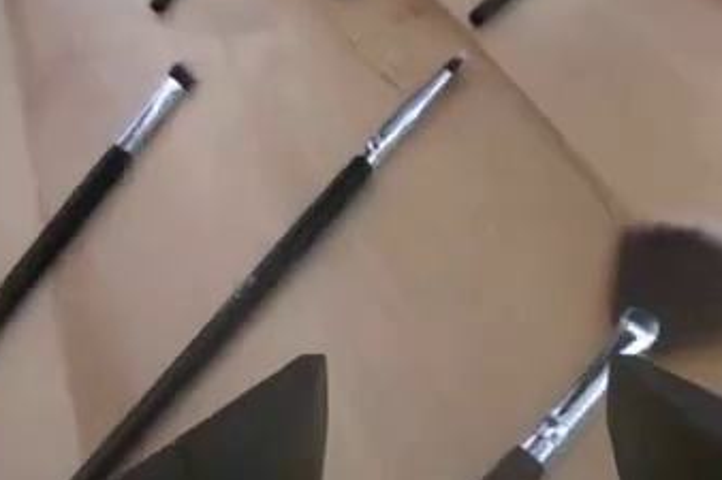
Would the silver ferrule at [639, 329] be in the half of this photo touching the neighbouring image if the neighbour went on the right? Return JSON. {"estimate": "yes"}
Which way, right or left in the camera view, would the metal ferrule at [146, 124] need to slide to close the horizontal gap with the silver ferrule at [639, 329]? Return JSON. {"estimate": "right"}
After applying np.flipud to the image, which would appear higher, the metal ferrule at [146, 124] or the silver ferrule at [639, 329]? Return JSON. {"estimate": "the silver ferrule"}
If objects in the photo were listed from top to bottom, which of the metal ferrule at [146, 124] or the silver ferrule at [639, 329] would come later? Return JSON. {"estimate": "the silver ferrule"}
